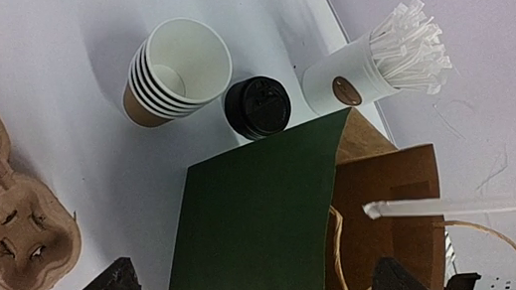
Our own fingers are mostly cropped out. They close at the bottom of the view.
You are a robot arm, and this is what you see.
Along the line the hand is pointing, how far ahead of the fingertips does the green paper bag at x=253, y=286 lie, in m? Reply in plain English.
Along where the gripper points, the separation between its tips and the green paper bag at x=253, y=286 is 0.076 m.
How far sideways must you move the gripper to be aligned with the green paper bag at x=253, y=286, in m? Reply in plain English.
Laterally, the green paper bag at x=253, y=286 lies away from the gripper tips by 0.004 m to the left.
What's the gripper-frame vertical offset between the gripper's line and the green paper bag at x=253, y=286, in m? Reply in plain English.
In the eye-in-hand camera, the up/down gap between the gripper's aim and the green paper bag at x=253, y=286 is 0.117 m down.
